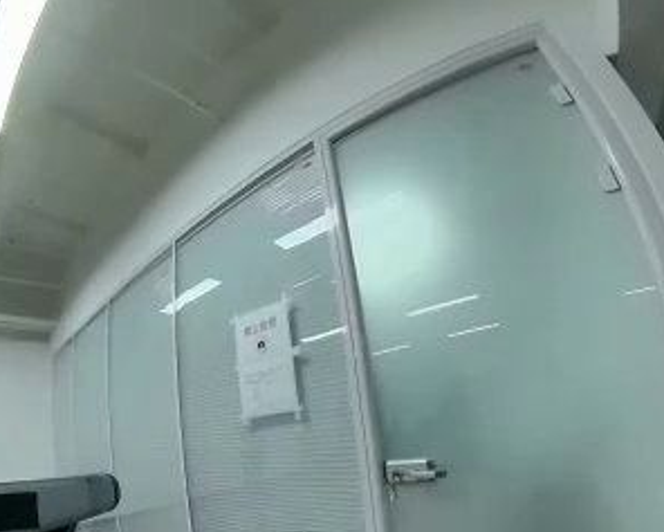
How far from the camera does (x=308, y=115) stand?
1532mm

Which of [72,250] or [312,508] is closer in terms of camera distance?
[312,508]

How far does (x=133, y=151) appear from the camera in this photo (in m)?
2.84

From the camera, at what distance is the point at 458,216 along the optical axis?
1.05 metres

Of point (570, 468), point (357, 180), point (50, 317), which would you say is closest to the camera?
point (570, 468)

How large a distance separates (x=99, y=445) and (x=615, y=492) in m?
3.17

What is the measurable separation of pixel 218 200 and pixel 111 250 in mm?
1603

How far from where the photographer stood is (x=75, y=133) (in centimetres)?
252.6

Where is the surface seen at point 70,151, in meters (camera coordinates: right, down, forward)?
(-2.250, -1.167, 2.645)

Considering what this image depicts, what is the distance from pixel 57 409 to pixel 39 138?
2.96m

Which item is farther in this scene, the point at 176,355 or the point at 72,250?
the point at 72,250

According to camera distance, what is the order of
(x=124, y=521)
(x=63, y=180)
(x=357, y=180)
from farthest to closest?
(x=63, y=180)
(x=124, y=521)
(x=357, y=180)

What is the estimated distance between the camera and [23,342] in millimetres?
3403

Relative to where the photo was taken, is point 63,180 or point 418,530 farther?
point 63,180

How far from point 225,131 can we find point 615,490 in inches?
89.67

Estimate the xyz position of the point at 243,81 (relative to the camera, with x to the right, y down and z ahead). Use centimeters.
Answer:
(-50.0, -111.3, 199.6)

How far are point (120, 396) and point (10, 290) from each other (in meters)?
2.93

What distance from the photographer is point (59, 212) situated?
3121 mm

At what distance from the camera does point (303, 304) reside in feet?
4.15

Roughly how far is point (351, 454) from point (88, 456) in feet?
9.00

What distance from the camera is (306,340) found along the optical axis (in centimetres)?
121.2

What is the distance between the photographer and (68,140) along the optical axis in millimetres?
2548

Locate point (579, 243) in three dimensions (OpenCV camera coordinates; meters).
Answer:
(0.658, -0.097, 0.831)
